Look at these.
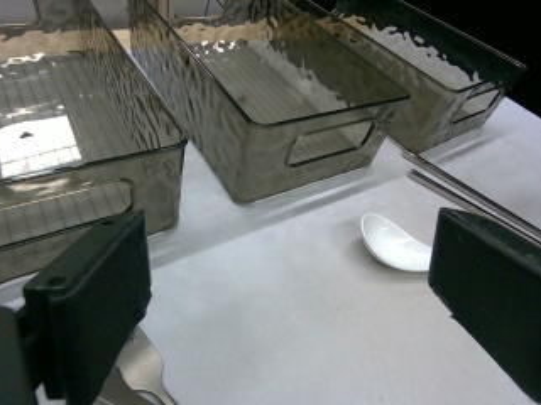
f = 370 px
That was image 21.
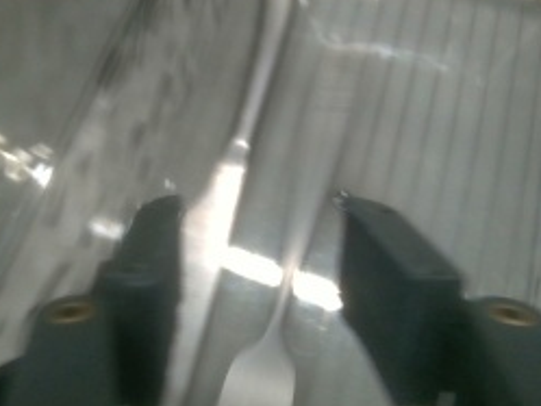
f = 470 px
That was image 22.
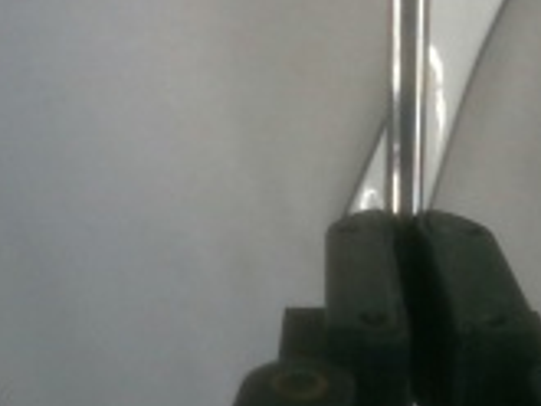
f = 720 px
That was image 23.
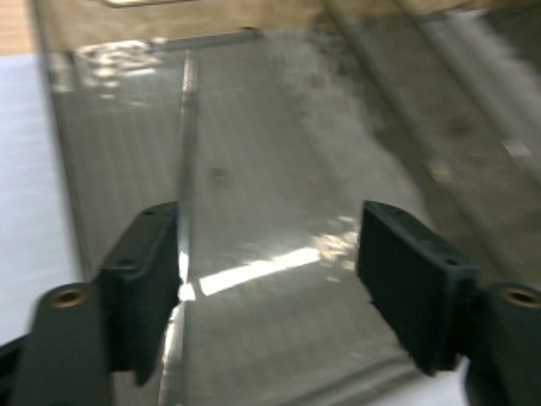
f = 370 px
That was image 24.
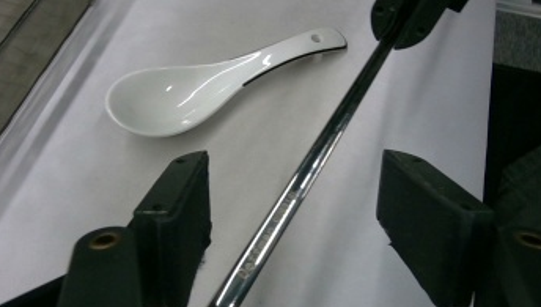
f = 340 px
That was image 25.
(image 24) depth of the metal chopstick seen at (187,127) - 24.0 cm
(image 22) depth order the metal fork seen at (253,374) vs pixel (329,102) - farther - Pixel (329,102)
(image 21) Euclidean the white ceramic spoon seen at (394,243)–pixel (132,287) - 22.5 cm
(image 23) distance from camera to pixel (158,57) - 16.3 cm
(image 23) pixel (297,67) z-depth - 16.2 cm
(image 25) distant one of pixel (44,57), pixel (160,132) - Pixel (44,57)
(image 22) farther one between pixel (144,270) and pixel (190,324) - Pixel (190,324)
